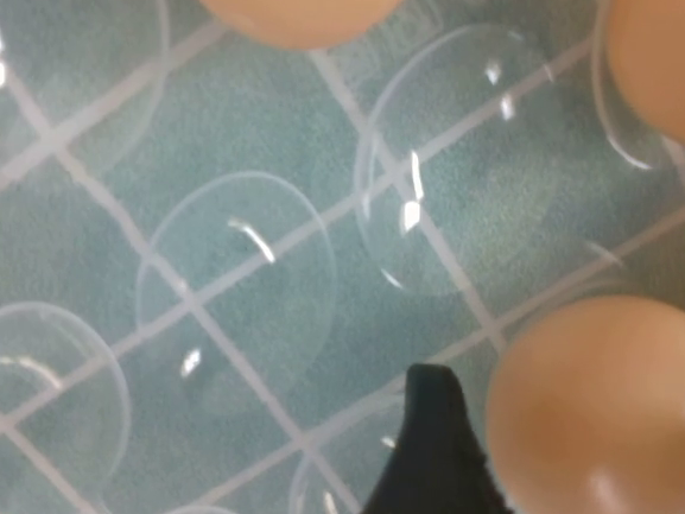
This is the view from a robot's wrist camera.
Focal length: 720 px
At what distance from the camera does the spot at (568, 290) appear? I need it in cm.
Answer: The distance between the lens and the spot at (568, 290) is 15.4 cm.
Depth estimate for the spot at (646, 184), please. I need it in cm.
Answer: The z-distance from the camera to the spot at (646, 184) is 14.8 cm.
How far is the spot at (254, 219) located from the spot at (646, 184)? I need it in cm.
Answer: The Euclidean distance from the spot at (254, 219) to the spot at (646, 184) measures 8.0 cm.
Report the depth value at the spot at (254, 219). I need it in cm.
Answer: The camera is separated from the spot at (254, 219) by 14.9 cm.
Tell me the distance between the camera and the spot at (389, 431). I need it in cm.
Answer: From the viewpoint of this photo, the spot at (389, 431) is 16.3 cm away.
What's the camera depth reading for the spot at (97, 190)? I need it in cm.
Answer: The image puts the spot at (97, 190) at a depth of 14.7 cm.
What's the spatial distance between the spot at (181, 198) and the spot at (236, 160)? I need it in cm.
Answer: The vector from the spot at (181, 198) to the spot at (236, 160) has a length of 1.4 cm.
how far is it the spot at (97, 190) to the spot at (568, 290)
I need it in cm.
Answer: Taking depth into account, the spot at (97, 190) and the spot at (568, 290) are 10.0 cm apart.
